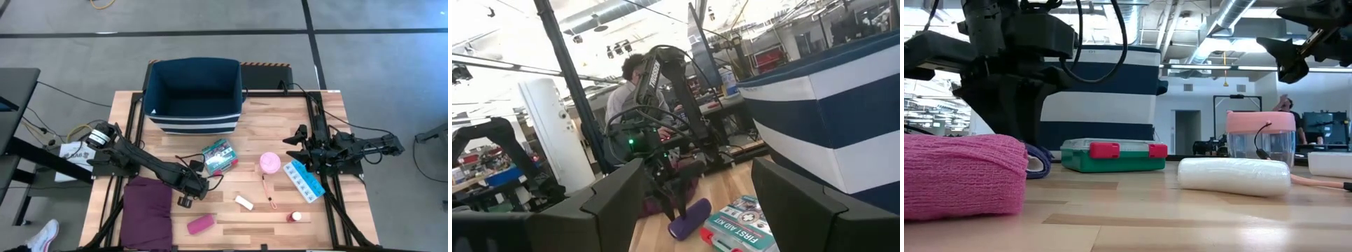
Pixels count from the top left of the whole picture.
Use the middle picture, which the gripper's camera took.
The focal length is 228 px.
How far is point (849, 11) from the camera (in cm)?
444.5
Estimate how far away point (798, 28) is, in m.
4.835
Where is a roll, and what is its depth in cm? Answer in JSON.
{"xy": [689, 218], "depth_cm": 47.5}
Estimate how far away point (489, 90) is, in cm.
383.4
